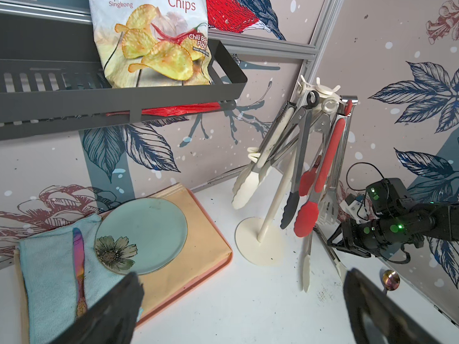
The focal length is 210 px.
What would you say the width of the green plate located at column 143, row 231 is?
Around 19.7 cm

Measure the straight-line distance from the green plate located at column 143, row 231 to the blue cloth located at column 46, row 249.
Around 17.8 cm

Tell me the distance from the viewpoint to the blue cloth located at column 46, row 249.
Around 42.0 cm

